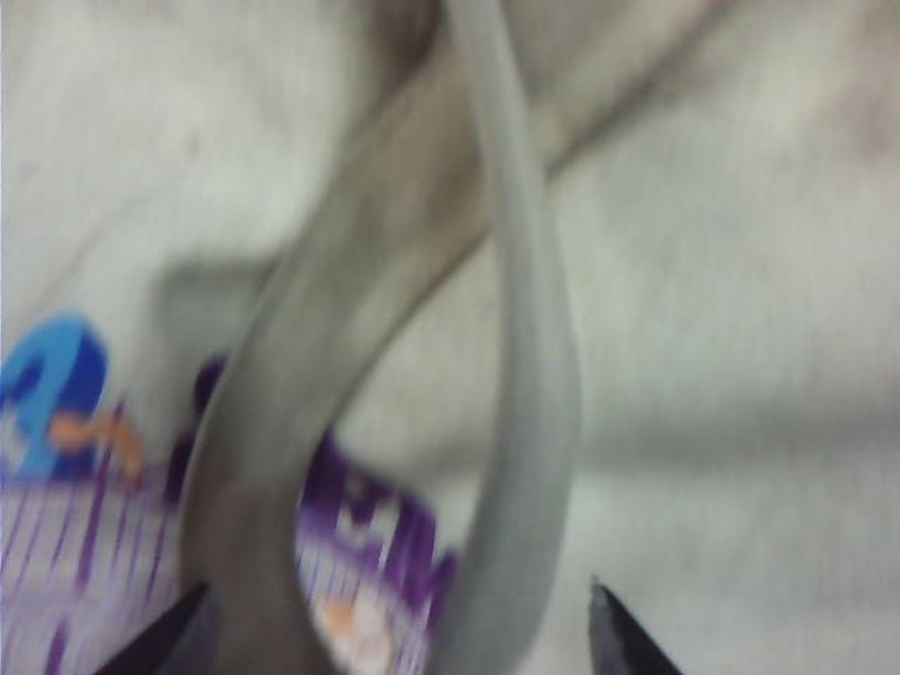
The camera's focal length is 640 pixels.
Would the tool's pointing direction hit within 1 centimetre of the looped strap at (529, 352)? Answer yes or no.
no
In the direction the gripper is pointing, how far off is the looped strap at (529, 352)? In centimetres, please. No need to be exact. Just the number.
6
